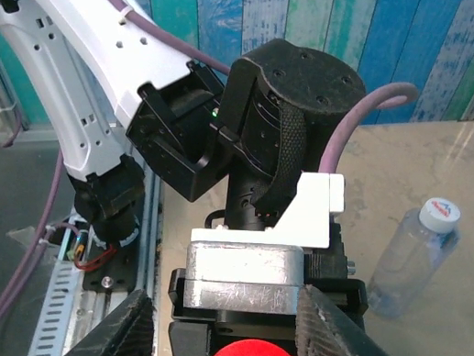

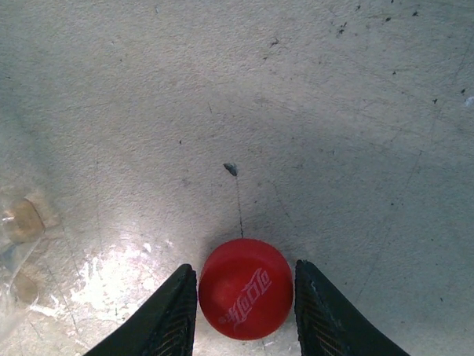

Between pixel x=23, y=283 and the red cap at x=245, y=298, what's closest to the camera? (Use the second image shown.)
red cap at x=245, y=298

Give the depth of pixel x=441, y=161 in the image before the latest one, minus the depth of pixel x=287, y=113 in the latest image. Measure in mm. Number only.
600

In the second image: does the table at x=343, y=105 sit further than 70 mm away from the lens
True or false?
True.

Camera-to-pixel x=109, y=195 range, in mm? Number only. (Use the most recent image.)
104

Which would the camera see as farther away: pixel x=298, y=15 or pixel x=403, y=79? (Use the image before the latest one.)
pixel x=403, y=79

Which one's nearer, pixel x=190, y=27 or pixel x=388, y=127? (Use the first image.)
pixel x=190, y=27

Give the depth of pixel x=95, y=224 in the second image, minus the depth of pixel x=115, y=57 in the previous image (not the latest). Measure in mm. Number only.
-147

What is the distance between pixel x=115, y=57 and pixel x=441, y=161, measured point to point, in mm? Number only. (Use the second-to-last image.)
652

